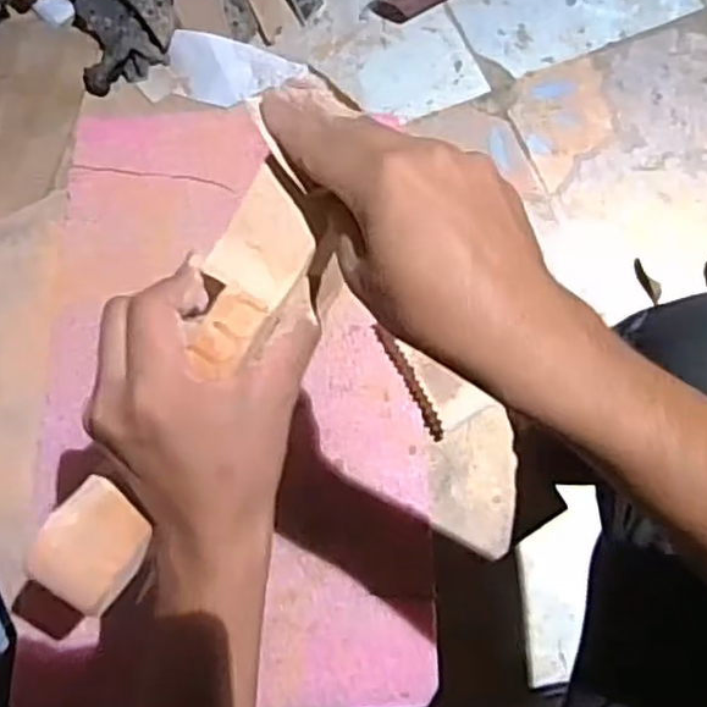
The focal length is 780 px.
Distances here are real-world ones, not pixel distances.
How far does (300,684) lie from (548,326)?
467 millimetres

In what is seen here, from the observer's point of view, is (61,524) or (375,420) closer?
(61,524)

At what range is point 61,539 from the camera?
0.37 m

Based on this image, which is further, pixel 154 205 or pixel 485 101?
pixel 485 101

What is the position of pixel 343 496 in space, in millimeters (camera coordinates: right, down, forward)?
(-9, 118, 686)

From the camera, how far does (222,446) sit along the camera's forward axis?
345 millimetres

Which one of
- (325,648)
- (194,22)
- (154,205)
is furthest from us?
(194,22)

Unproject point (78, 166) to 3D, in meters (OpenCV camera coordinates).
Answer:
(-0.273, -0.186, 0.752)

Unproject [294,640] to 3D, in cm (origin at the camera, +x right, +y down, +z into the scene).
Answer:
(-4.8, 22.9, 67.0)

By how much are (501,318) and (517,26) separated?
110.0 cm

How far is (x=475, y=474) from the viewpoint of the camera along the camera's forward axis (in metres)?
0.70

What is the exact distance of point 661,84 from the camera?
4.002 ft

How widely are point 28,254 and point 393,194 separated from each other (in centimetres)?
56.3

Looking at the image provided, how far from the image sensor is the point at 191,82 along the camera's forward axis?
1.22m

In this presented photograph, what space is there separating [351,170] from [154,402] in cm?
12.5

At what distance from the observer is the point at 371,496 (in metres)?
0.69

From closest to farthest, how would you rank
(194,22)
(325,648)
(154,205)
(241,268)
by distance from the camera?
(241,268), (325,648), (154,205), (194,22)

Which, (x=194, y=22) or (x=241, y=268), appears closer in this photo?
(x=241, y=268)

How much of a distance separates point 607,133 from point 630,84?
105mm

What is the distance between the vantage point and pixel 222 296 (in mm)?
349

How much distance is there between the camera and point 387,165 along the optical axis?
0.991 feet

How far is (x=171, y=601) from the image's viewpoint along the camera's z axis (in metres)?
0.36

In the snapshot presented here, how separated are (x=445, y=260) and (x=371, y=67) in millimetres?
1019
